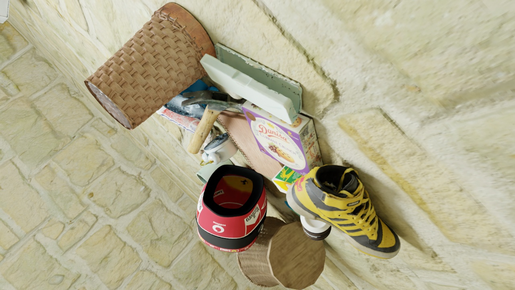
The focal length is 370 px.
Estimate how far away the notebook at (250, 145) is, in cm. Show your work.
Edges: (222, 111), (274, 176)
Real span ≈ 20.2 cm
Apparent span = √((274 - 222)² + (176 - 111)²) = 83 px
Depth = focal length × real span / apparent span = 370 × 20.2 / 83 = 90.0 cm
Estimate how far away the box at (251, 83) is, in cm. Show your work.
Edges: (200, 59), (301, 109)
Real span ≈ 19.5 cm
Apparent span = √((301 - 200)² + (109 - 59)²) = 113 px
Depth = focal length × real span / apparent span = 370 × 19.5 / 113 = 63.8 cm
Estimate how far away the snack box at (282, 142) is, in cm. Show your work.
Edges: (242, 111), (321, 156)
Real span ≈ 17.4 cm
Apparent span = √((321 - 242)² + (156 - 111)²) = 91 px
Depth = focal length × real span / apparent span = 370 × 17.4 / 91 = 70.7 cm
